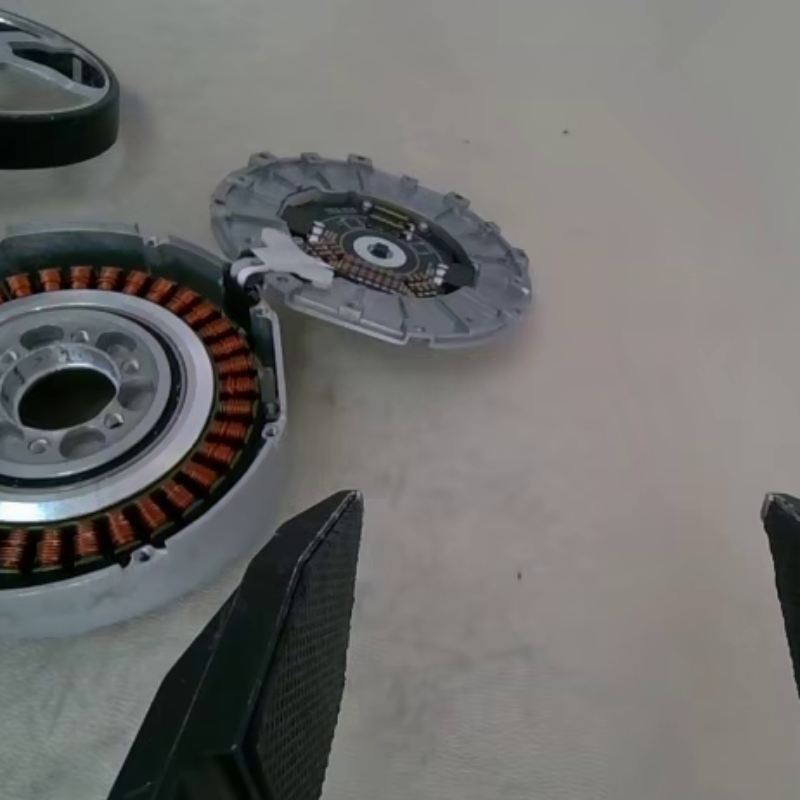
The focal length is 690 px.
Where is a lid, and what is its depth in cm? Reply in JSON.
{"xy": [387, 258], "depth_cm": 20.0}
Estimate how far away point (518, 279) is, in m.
0.208
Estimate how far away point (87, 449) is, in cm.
14.0
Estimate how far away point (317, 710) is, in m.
0.080
